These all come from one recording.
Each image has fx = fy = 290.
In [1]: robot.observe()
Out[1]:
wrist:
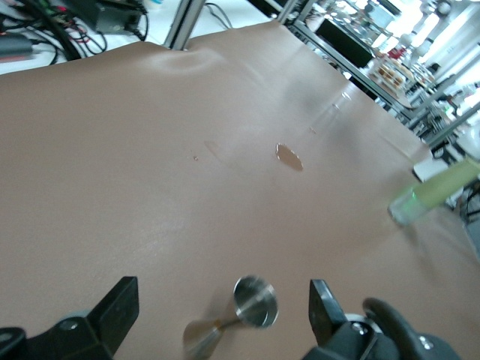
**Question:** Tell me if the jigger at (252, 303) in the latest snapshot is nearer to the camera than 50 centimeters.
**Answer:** Yes.

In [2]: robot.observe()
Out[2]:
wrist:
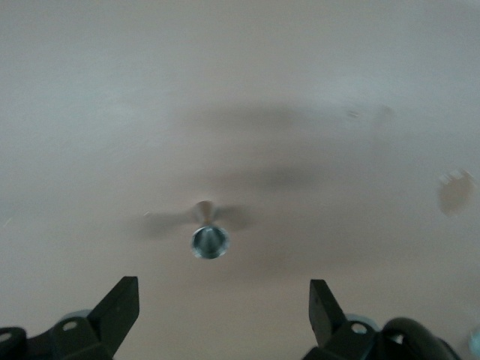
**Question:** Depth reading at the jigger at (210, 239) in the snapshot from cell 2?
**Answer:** 38.8 centimeters.

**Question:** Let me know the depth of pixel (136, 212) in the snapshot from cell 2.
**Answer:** 46.5 centimeters.

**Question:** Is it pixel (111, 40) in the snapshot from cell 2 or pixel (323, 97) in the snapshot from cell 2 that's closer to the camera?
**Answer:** Pixel (111, 40) in the snapshot from cell 2.

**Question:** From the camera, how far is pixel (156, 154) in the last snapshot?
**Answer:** 44.9 centimeters.

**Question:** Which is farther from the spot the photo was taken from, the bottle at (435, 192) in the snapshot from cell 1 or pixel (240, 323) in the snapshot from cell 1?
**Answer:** The bottle at (435, 192) in the snapshot from cell 1.

